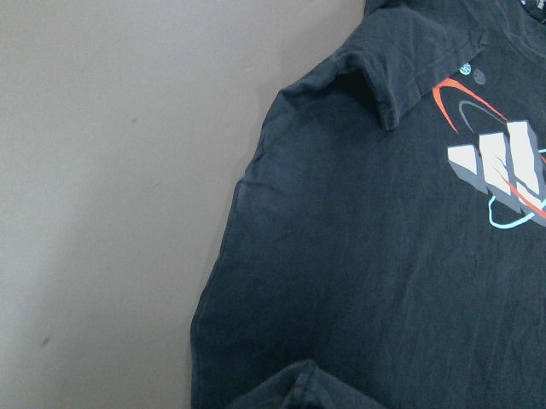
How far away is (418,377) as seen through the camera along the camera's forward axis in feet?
1.002

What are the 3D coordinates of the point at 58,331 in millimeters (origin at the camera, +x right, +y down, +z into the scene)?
(-135, 79, 248)

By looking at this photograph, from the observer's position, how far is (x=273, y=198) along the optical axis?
1.010ft

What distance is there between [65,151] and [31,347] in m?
0.128

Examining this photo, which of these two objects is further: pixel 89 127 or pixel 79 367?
pixel 89 127

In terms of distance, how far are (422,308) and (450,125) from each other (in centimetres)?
17.7

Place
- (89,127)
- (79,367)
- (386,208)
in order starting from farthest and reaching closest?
1. (386,208)
2. (89,127)
3. (79,367)

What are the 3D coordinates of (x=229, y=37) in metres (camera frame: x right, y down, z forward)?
(-0.037, -0.145, 0.340)

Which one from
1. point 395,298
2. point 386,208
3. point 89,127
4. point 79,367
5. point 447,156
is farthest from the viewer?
point 447,156

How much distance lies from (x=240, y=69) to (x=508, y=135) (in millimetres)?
280

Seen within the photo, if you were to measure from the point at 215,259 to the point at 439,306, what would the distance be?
0.190 meters

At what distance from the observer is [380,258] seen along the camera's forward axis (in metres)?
0.320

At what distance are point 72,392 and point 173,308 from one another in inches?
3.06

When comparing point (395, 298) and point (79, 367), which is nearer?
point (79, 367)

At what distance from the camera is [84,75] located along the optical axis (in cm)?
28.9

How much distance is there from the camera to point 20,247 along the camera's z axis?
0.250 m

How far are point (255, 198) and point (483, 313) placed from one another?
0.223 m

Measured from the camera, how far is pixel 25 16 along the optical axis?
0.284 m

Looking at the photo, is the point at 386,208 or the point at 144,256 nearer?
the point at 144,256

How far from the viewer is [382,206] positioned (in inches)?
13.22

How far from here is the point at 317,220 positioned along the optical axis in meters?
0.315

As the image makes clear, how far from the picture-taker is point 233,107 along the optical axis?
0.322 m

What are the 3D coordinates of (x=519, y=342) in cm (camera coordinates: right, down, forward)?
(21.8, 12.0, 34.9)
